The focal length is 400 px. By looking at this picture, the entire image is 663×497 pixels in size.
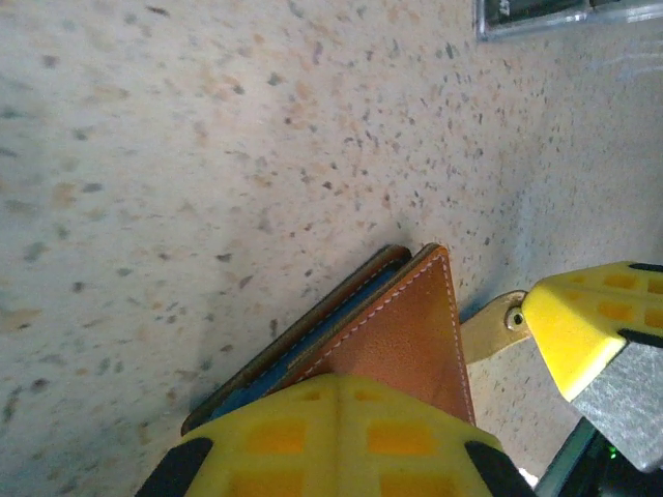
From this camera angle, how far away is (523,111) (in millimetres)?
165

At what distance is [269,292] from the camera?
9.1 cm

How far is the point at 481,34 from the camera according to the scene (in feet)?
0.43

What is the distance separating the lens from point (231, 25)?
0.07m

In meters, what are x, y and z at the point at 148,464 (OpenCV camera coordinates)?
(-0.035, 0.042, 0.077)

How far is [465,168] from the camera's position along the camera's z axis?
0.14 m

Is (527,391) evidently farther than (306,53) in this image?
Yes

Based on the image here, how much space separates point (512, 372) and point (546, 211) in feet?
0.28

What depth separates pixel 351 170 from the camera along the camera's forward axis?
4.01 inches

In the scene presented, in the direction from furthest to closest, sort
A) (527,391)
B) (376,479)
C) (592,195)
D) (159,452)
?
(592,195) > (527,391) > (159,452) > (376,479)

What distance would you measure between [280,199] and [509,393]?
0.592ft

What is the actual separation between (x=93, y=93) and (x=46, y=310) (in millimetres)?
34

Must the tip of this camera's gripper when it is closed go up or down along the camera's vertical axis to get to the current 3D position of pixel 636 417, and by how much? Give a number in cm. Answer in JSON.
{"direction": "down", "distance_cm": 2.1}

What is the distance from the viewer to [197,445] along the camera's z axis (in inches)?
2.41

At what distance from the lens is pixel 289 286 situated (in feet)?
0.31

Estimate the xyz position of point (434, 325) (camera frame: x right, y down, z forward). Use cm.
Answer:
(3.0, 2.2, 11.6)

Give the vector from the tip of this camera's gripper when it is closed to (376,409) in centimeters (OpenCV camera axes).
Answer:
(0.7, -0.5, -2.1)

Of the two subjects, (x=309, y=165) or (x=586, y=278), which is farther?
(x=586, y=278)

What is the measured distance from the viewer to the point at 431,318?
0.376 feet

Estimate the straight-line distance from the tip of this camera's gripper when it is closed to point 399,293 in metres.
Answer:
0.03

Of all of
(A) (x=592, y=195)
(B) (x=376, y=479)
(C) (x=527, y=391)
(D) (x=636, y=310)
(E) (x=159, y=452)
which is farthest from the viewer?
(A) (x=592, y=195)

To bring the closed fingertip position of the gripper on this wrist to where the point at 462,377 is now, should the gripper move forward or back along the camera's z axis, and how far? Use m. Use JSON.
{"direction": "forward", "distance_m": 0.041}

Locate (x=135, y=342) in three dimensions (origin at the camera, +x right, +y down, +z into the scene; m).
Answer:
(-0.035, 0.017, 0.072)

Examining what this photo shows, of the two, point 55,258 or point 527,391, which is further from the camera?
point 527,391

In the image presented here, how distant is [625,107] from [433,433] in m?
0.31

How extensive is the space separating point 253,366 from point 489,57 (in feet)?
0.42
